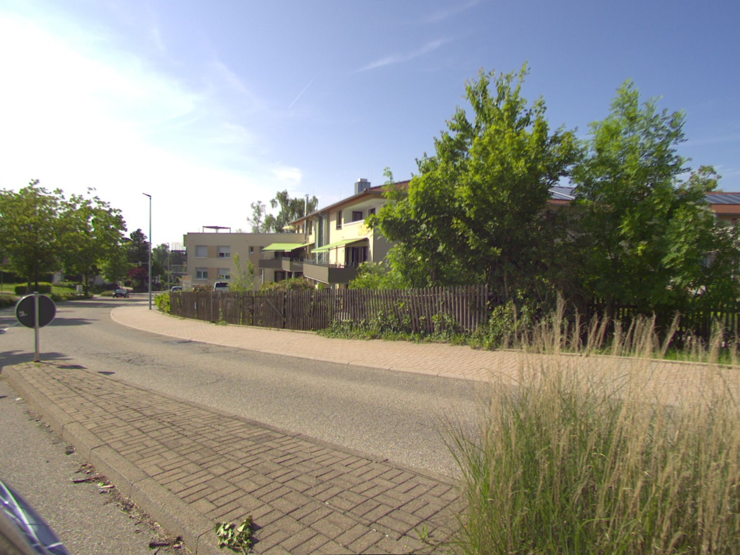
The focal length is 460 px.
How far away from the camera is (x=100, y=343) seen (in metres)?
13.2

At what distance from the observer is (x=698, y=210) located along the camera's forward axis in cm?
787

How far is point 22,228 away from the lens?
41415mm

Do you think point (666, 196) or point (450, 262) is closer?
point (666, 196)

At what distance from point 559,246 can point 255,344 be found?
7395 mm

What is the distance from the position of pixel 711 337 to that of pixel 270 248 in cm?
5210

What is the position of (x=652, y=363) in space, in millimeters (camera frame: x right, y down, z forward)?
(4378, 1299, 7043)

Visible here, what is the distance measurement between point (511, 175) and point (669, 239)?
290 cm

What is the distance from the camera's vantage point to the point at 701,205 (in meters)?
8.15

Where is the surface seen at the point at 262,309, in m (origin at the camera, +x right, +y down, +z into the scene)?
(-3.59, 1.03, 15.59)

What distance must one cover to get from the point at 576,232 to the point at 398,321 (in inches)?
177

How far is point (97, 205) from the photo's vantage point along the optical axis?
211 ft

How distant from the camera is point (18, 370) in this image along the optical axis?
7.92 m

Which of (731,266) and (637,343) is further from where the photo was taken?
(637,343)

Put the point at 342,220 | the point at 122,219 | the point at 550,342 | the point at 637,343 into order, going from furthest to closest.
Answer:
the point at 122,219 > the point at 342,220 > the point at 637,343 > the point at 550,342

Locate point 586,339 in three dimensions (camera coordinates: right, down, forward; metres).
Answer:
(4.62, 1.29, 9.75)

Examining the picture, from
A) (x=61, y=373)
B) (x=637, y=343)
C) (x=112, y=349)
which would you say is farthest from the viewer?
(x=112, y=349)

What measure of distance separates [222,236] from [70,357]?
53408mm

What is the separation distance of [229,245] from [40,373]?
55983mm

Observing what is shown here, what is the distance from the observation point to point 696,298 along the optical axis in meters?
8.84

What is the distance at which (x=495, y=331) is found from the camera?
30.1 ft

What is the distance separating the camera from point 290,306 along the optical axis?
14281 millimetres
